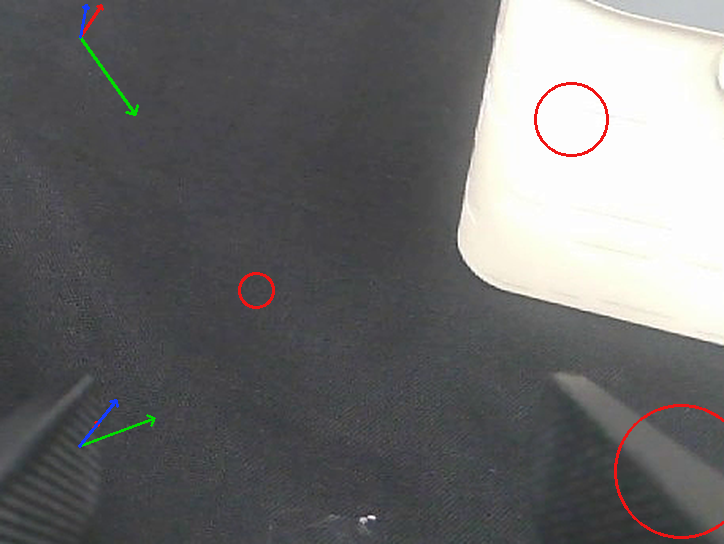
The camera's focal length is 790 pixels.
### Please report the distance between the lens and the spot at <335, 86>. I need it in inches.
19.8in

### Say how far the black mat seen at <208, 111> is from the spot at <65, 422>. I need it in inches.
15.4in

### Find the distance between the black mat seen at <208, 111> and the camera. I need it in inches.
18.6in

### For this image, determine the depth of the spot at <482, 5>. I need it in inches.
22.5in

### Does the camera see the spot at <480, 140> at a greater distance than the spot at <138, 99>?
nope

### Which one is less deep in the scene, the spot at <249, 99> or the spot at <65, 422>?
the spot at <65, 422>

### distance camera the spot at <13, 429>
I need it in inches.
3.8in

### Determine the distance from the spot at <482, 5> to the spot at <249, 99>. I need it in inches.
7.8in

